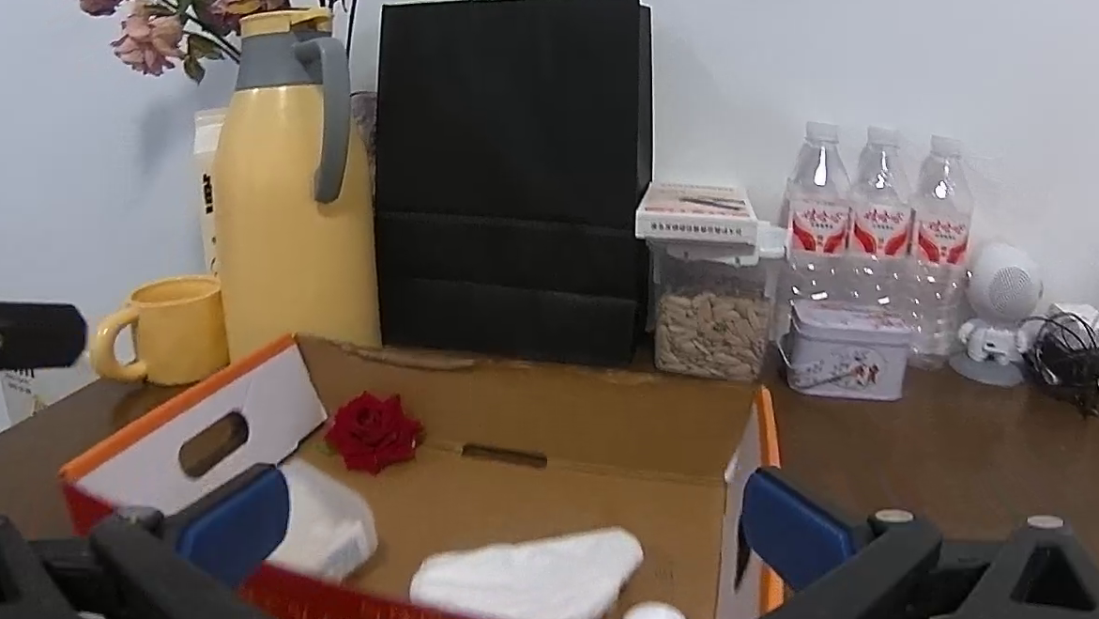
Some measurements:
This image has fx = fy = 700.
What are the camera-frame x, y, z coordinates of the rose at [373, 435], in mm? The axes are x right, y down, z forward.
=> [-94, 84, 442]
